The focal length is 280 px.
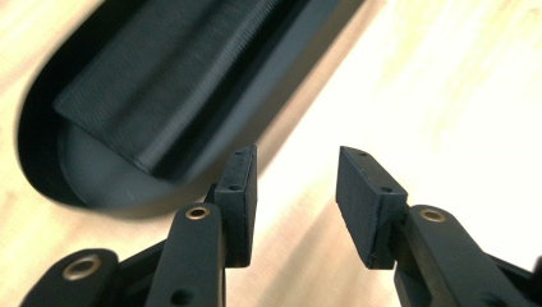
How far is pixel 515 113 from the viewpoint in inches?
5.69

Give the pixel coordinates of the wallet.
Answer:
(166, 83)

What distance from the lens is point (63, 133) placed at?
7.69 inches

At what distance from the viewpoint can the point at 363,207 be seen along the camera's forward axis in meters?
0.081

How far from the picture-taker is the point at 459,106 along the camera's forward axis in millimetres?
152

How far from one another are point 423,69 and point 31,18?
348 mm

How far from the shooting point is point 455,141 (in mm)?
145

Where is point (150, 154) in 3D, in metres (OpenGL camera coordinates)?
(-0.070, -0.001, -0.163)

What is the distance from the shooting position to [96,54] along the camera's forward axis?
0.208m

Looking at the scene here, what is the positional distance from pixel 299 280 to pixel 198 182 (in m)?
0.069

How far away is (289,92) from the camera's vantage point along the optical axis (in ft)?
0.552

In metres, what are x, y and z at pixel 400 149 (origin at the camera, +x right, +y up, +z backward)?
(0.071, 0.002, -0.149)

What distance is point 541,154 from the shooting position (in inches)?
5.31

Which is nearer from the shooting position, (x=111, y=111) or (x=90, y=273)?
(x=90, y=273)

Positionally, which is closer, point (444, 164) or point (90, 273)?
point (90, 273)

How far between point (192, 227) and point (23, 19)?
0.334 m

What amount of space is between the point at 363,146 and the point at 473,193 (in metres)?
0.056
